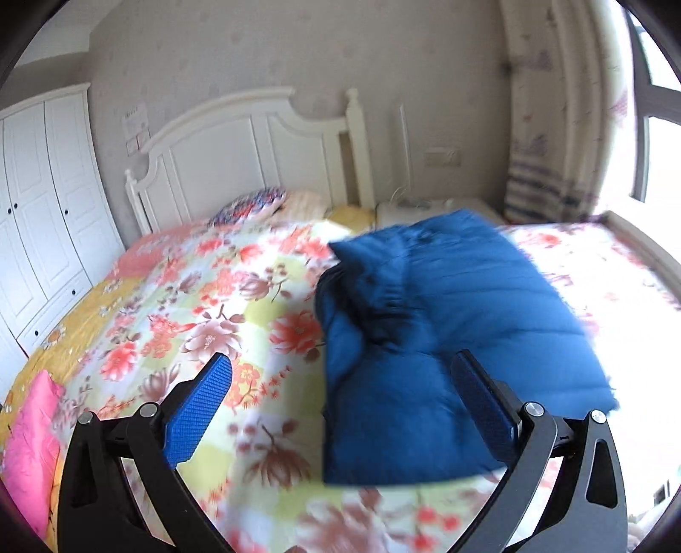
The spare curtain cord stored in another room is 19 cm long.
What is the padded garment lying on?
It is lying on a bed with a floral cover.

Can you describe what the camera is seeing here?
The view shows a bedroom with a bed covered in floral fabric and a padded garment lying on top of it. There is a wardrobe on the left and a curtained window on the right. Two dark gripper fingers reach in from the bottom of the picture.

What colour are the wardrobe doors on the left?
The wardrobe doors are white.

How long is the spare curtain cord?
19 cm

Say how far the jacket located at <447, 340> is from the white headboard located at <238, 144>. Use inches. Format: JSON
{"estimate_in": 50.9}

